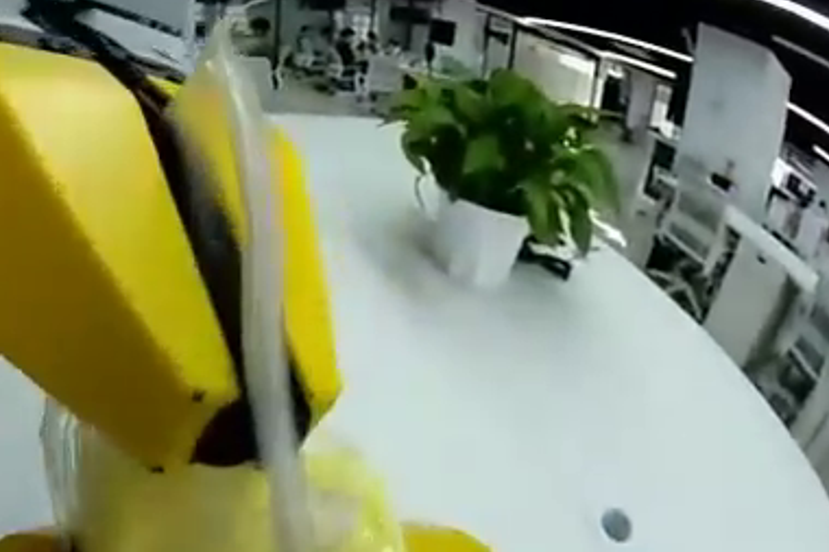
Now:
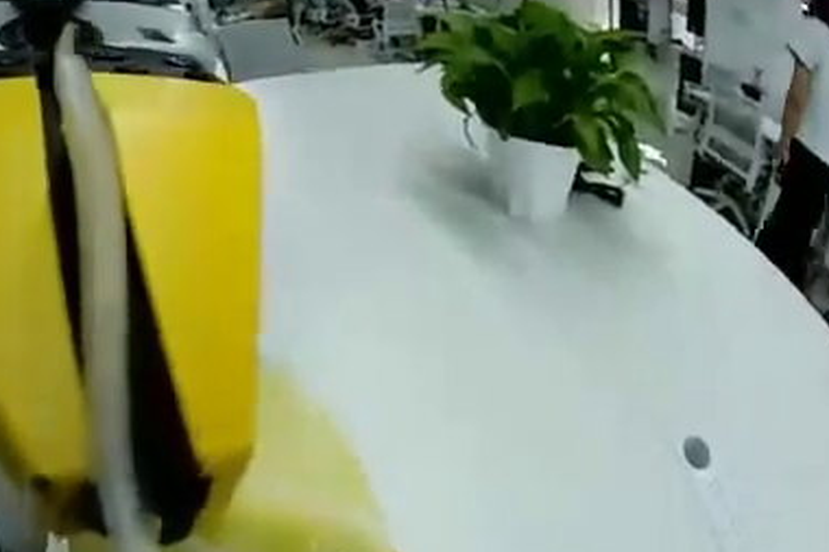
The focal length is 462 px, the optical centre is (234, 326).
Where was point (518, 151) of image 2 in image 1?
[465, 214]
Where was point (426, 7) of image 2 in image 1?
[410, 67]
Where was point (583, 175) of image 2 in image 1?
[531, 246]
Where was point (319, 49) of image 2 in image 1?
[298, 93]
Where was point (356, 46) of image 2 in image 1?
[335, 96]
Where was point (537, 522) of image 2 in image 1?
out of view
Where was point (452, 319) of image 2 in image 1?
[375, 373]
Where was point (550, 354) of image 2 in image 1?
[472, 417]
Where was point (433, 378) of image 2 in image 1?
[346, 429]
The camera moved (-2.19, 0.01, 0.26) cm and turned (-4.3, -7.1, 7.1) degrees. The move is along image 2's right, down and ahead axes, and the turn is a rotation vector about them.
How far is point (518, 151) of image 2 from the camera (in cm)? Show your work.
Same point in image 1: (465, 214)
Lens distortion: too large to triangulate
Depth by eye ≈ 52.2 cm
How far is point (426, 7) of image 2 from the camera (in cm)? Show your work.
Same point in image 1: (410, 67)
Lens distortion: too large to triangulate
Depth by eye ≈ 432.6 cm
